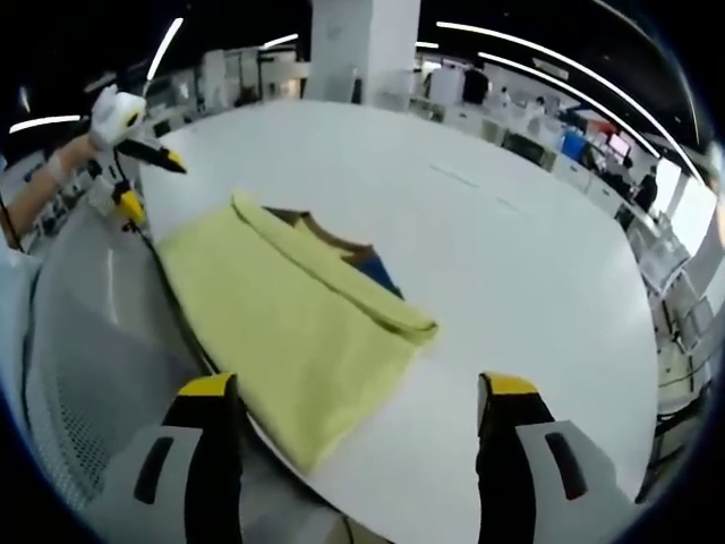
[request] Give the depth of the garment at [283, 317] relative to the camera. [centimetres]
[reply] Around 22.5 centimetres.
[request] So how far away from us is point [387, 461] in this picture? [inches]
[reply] It's 5.7 inches away.
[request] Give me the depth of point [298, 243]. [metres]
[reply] I'd say 0.301 metres.
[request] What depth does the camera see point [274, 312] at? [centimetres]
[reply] That's 22.9 centimetres.
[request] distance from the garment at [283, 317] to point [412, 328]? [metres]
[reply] My estimate is 0.125 metres.
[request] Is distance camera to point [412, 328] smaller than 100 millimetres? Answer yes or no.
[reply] no
